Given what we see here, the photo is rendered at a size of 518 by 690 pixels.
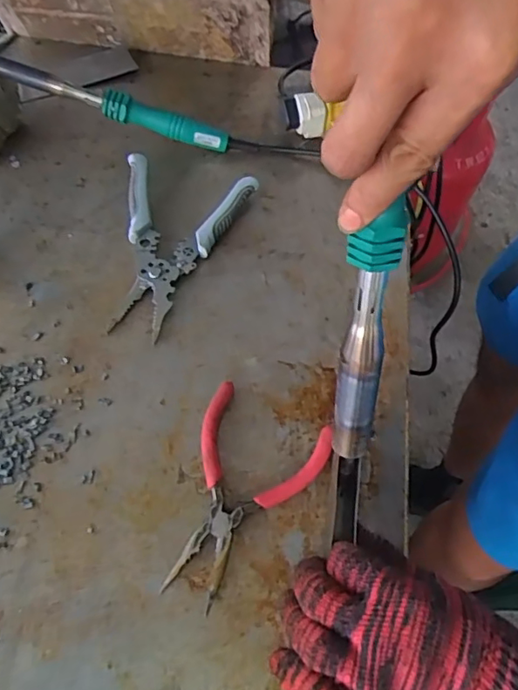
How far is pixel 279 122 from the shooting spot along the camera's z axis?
594 millimetres

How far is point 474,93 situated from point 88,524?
340 millimetres

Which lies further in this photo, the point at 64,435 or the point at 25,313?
the point at 25,313

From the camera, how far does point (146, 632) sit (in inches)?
13.25

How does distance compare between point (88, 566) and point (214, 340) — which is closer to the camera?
point (88, 566)

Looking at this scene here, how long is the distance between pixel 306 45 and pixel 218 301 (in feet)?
2.82

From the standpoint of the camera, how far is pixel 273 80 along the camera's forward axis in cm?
63.1

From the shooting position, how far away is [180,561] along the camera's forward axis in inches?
13.90

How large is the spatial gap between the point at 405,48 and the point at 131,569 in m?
0.33

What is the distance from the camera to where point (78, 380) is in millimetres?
423

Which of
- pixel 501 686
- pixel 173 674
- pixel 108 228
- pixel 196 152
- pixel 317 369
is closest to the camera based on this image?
pixel 501 686

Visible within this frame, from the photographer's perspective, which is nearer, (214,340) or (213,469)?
(213,469)

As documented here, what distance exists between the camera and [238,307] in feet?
1.53

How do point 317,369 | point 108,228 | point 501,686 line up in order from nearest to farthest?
point 501,686 < point 317,369 < point 108,228

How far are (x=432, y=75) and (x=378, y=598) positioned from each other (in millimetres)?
256

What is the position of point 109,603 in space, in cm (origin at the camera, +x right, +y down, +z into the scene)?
(-9.6, 16.6, 34.4)

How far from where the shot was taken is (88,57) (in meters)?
0.65

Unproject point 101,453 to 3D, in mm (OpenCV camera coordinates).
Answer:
(-116, 80, 395)

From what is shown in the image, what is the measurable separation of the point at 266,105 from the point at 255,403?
371mm

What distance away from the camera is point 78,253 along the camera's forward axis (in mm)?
490

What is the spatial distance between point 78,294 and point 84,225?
3.22 inches

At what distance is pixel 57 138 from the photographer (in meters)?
0.57

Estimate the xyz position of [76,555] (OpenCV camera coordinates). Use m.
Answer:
(-0.122, 0.141, 0.358)
